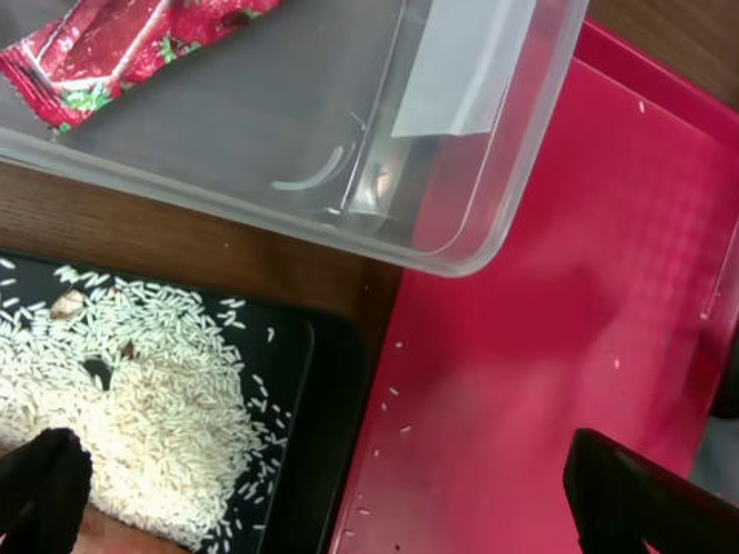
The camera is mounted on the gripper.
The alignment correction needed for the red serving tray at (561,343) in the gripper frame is 15.1cm right and 10.7cm down.
